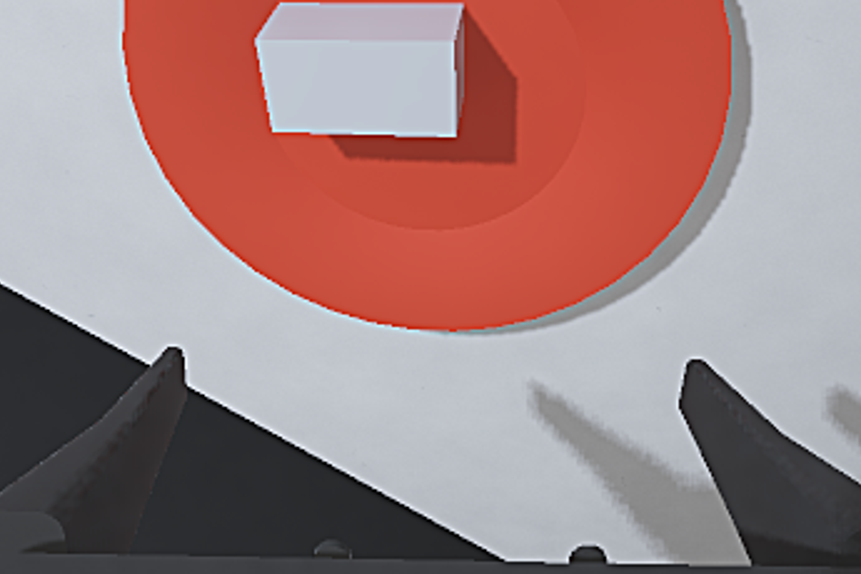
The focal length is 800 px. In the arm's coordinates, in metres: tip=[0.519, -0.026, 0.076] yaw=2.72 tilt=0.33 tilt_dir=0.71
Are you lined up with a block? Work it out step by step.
Block: at (365, 68)
Going straight down, the gripper lands at: (476, 126)
Gap right in the image: about -0.031 m
Gap up in the image: about 0.029 m
Image right, in the arm's axes = (cos(yaw), sin(yaw)) = (cos(2.72), sin(2.72)) = (-0.912, 0.409)
Image up, in the arm's axes = (-sin(yaw), cos(yaw)) = (-0.409, -0.912)
Move = gap right * image right + gap up * image up = -0.031 * (-0.912, 0.409) + 0.029 * (-0.409, -0.912) = (0.016, -0.039) m
New position = tip + move = (0.519, -0.026) + (0.016, -0.039) = (0.535, -0.065) m
Length of the move = sqrt(0.016^2 + (-0.039)^2) = 0.042 m
Lined up (within 0.02 m)? 0.042 >= 0.02, so no
